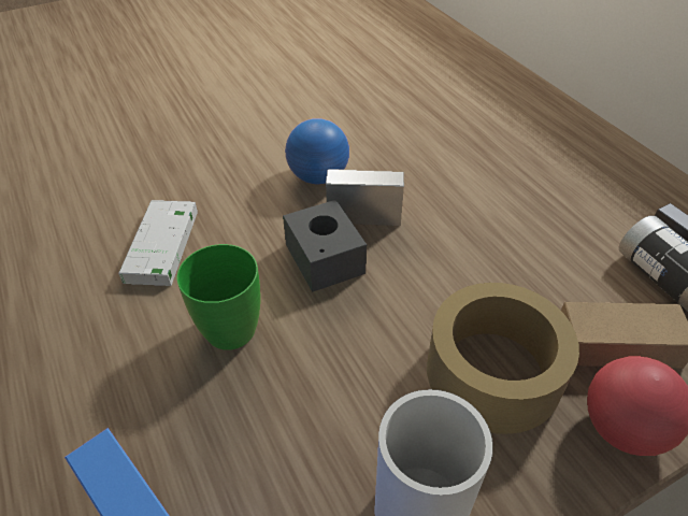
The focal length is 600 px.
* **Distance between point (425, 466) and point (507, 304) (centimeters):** 14.2 cm
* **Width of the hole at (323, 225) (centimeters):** 2.7 cm
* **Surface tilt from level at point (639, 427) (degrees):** 61°
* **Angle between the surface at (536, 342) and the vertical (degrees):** 0°
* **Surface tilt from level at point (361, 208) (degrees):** 90°
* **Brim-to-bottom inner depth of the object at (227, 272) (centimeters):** 6.5 cm
